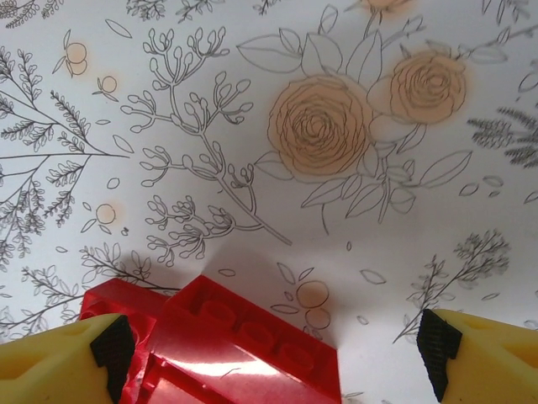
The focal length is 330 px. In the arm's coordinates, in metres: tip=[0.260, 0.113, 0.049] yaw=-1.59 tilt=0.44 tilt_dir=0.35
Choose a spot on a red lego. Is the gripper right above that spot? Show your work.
Red lego: pixel (213, 348)
Going straight down, the gripper lands at: (290, 288)
Offset right in the picture ≈ -0.022 m
Offset up in the picture ≈ -0.012 m
Picture right, in the arm's axes = (cos(yaw), sin(yaw)) = (cos(-1.59), sin(-1.59)) = (-0.019, -1.000)
Picture up, in the arm's axes = (-sin(yaw), cos(yaw)) = (1.000, -0.019)
Move = offset right · picture right + offset up · picture up = -0.022 · (-0.019, -1.000) + (-0.012) · (1.000, -0.019) = (-0.012, 0.022) m
Goal = tip + move = (0.260, 0.113) + (-0.012, 0.022) = (0.248, 0.135) m
Length of the move = √((-0.012)² + 0.022²) = 0.025 m
Lined up (within 0.02 m)? 0.025 ≥ 0.02, so no
